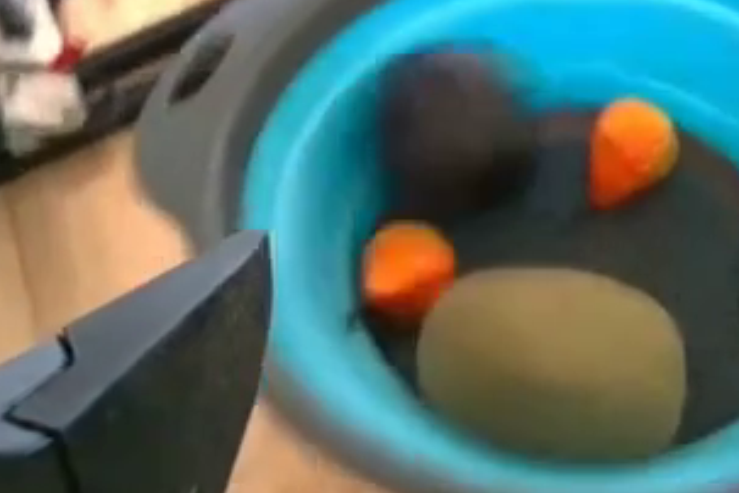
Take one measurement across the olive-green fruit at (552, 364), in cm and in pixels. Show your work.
Actual size ≈ 6.9 cm
Endpoints: (418, 364), (686, 364)
Apparent size = 686 − 418 = 268 px
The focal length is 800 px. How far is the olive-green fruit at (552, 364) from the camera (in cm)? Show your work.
Depth = focal length × actual size / apparent size = 800 × 6.9 / 268 = 20.6 cm
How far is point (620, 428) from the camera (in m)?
0.190
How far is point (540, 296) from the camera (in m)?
0.209
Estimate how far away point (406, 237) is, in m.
0.254
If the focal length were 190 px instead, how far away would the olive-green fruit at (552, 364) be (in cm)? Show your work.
Depth = focal length × actual size / apparent size = 190 × 6.9 / 268 = 4.9 cm
